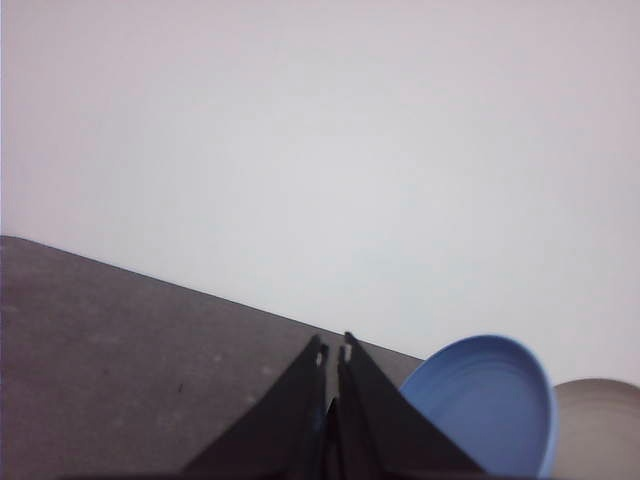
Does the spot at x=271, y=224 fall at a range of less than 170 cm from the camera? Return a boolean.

true

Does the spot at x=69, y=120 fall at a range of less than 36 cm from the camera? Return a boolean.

false

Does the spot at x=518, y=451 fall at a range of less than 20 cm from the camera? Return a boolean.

false

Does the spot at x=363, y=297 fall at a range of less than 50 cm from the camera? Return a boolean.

false

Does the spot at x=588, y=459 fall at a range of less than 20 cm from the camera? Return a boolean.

false

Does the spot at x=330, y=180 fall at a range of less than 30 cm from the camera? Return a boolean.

false

